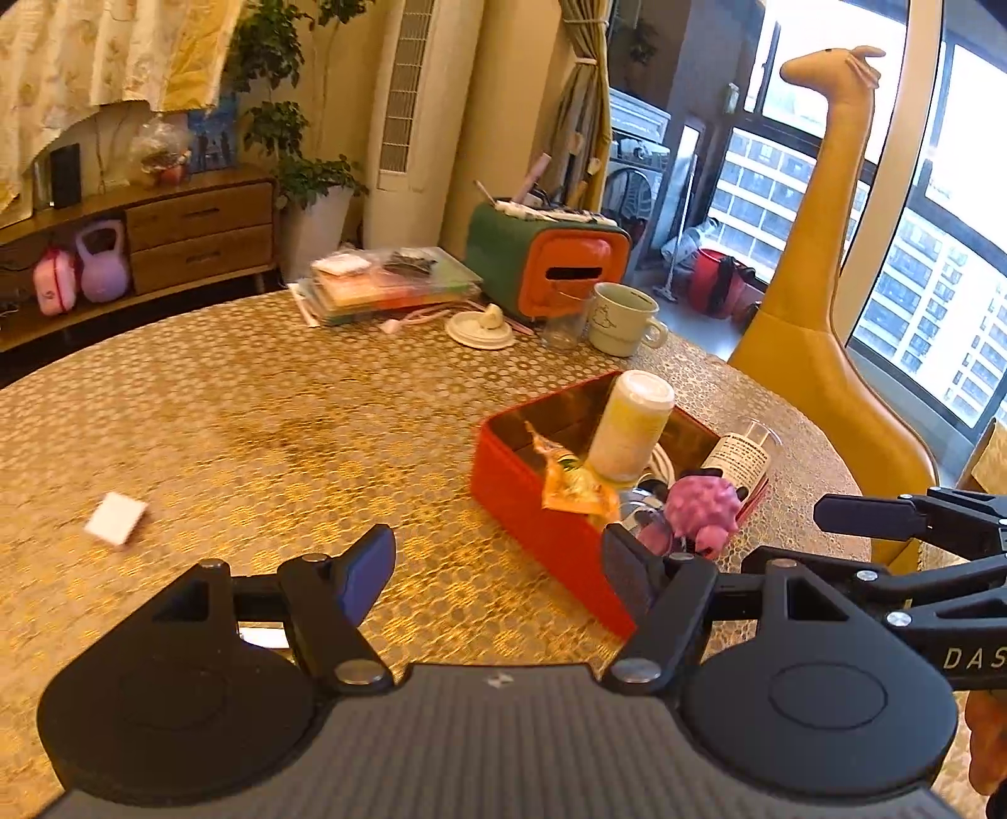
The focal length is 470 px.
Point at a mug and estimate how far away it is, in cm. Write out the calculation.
Location: (624, 319)
Endpoints: (590, 315), (666, 327)
Size in pixels = √((666 - 590)² + (327 - 315)²) = 77 px
Actual size ≈ 9.5 cm
Depth = focal length · actual size / size in pixels = 470 · 9.5 / 77 = 58.0 cm
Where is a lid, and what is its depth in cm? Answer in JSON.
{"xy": [479, 328], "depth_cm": 57.5}
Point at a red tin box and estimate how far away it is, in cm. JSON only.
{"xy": [535, 504], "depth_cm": 30.2}
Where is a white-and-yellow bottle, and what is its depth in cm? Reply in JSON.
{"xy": [630, 426], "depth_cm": 30.8}
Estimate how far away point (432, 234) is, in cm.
172.4
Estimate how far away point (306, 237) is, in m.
1.442
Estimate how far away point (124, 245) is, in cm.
102.3
